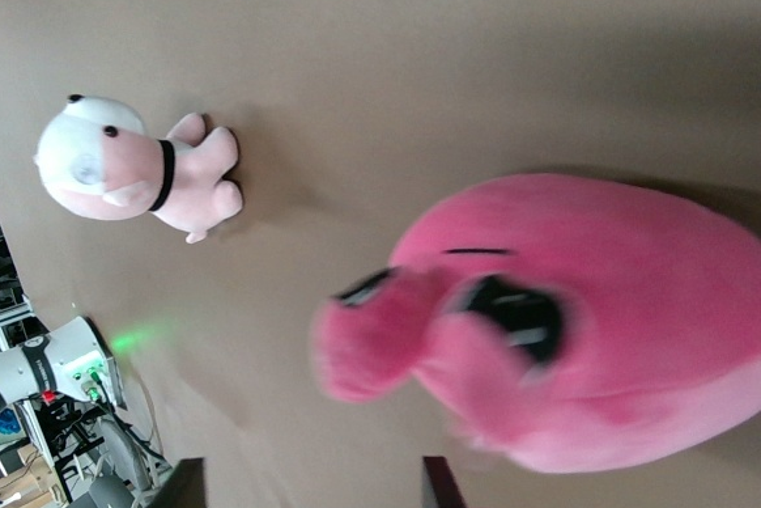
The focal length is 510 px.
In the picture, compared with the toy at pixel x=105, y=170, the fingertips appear lower.
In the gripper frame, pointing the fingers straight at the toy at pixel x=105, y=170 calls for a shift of 19.4 centimetres left and 13.1 centimetres up.
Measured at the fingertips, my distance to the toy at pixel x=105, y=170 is 37.1 centimetres.
